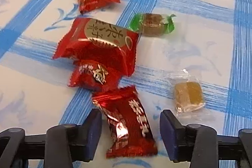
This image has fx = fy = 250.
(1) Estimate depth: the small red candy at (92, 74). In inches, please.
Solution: 7.1 inches
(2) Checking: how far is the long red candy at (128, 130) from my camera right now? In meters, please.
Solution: 0.153 meters
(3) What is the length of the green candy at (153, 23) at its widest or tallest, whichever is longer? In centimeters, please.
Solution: 4.3 centimeters
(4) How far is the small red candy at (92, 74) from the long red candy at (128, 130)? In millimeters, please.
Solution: 51 millimeters
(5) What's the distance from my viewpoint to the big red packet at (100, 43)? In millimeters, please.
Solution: 187 millimeters
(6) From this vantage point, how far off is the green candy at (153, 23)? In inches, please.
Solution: 8.9 inches
